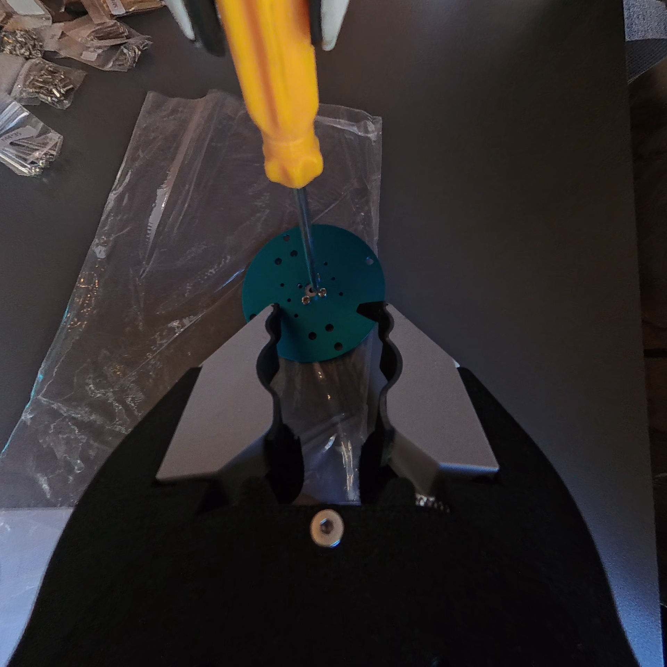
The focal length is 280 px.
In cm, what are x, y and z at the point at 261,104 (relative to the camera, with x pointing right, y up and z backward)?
(-1.6, 4.9, -6.0)

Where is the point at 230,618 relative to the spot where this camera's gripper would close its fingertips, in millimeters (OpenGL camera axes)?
(-15, -55, 113)

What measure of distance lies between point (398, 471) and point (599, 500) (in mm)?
128

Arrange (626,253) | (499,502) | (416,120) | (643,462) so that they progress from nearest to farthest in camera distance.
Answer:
(499,502)
(643,462)
(626,253)
(416,120)

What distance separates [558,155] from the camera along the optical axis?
7.29 inches

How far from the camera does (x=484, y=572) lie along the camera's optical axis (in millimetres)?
45

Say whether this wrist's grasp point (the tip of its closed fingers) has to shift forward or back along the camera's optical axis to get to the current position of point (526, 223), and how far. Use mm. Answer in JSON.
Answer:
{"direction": "forward", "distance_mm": 19}

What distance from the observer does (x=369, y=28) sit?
0.220 m

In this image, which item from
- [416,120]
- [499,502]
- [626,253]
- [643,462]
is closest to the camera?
[499,502]

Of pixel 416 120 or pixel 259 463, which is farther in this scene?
pixel 416 120

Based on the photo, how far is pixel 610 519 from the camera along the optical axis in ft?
0.422

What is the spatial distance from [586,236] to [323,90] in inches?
7.92

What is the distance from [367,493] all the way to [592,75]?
0.323m

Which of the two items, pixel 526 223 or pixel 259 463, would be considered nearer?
pixel 259 463

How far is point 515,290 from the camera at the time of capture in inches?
6.30

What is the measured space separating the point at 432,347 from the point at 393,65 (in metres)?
0.231

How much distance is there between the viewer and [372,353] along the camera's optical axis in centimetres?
15.1

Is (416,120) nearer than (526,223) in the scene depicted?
No

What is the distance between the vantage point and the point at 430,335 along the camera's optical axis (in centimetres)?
15.3

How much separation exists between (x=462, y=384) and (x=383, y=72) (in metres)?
0.241

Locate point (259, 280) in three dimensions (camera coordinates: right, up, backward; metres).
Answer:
(-0.042, 0.030, -0.157)

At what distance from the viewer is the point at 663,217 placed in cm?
17.6

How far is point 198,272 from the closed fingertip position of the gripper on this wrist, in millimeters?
83

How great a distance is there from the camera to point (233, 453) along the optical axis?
0.215 feet

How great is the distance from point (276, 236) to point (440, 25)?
0.224m

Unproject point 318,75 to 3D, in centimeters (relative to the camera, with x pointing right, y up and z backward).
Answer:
(-1.1, 19.1, -20.7)

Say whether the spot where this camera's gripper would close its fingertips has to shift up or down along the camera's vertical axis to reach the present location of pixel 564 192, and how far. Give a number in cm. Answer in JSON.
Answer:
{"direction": "up", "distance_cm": 7.5}
